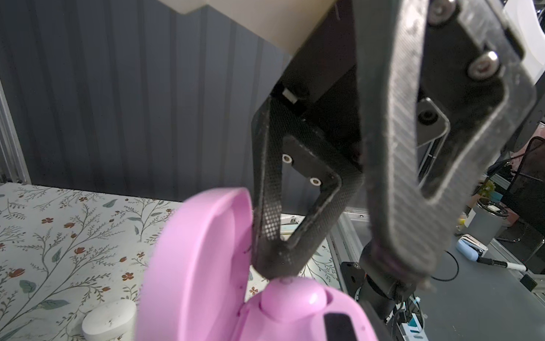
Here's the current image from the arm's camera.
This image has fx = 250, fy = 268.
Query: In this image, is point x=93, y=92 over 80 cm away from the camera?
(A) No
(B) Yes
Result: (A) No
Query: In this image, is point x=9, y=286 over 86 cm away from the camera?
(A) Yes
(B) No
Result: (B) No
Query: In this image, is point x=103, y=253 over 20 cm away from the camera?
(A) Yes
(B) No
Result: (A) Yes
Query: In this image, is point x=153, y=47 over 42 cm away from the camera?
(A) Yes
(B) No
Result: (A) Yes
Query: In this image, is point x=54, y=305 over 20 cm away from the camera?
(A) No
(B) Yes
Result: (B) Yes
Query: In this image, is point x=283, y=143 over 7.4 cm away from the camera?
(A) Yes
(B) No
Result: (A) Yes
